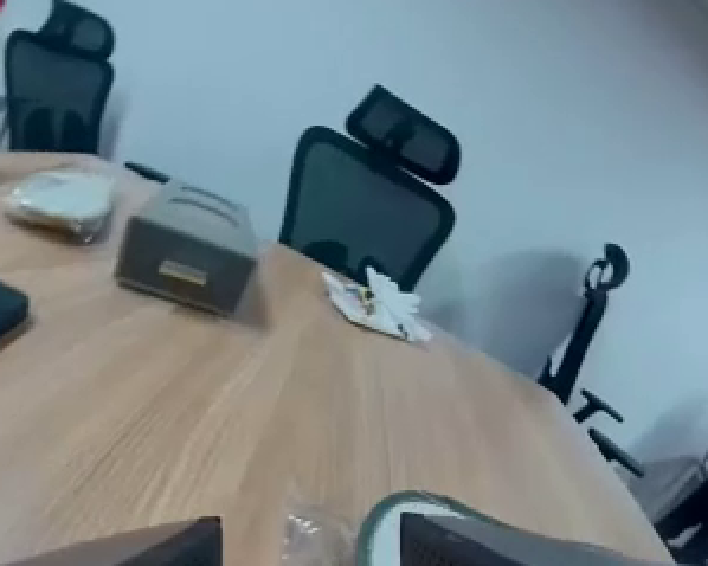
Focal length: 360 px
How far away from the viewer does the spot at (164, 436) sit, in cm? 17.1cm
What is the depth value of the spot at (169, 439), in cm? 17.2cm
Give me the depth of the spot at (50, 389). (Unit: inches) 6.0in
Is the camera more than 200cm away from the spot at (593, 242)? no
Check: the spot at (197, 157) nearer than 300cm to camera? yes
